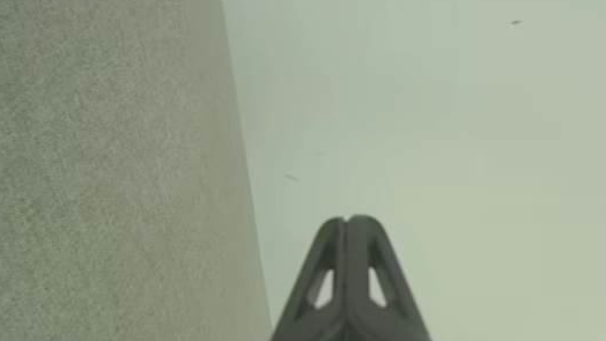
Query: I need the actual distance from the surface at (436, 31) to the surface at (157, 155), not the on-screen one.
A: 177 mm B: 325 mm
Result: B
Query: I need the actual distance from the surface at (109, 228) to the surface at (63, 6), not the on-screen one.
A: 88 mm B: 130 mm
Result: A
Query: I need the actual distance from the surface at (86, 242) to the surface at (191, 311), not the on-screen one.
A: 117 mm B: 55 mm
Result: A
